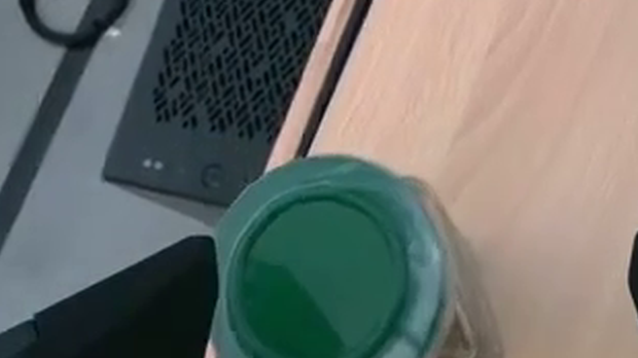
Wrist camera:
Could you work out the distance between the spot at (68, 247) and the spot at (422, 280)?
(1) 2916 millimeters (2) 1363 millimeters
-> (2) 1363 millimeters
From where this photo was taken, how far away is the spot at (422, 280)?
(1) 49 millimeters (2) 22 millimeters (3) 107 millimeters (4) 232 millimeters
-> (3) 107 millimeters
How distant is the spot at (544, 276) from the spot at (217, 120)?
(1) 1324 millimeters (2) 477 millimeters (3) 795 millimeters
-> (2) 477 millimeters
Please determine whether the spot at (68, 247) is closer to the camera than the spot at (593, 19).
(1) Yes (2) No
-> (2) No
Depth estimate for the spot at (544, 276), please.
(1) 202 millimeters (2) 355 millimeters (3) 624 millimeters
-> (1) 202 millimeters
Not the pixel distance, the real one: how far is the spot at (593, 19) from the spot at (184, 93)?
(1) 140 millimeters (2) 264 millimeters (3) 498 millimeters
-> (3) 498 millimeters
